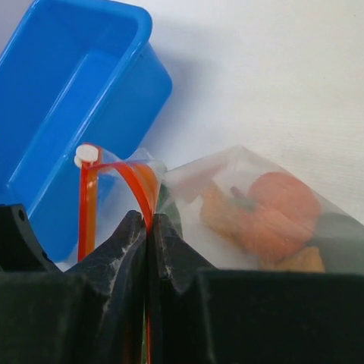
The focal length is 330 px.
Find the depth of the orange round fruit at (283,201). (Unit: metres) Maybe 0.368m.
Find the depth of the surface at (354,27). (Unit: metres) Maybe 0.383m.
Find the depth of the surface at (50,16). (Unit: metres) Maybe 0.544m.
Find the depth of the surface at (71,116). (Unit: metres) Maybe 0.585m.
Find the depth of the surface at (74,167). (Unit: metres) Maybe 0.389m.
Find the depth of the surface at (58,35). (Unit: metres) Maybe 0.570m.
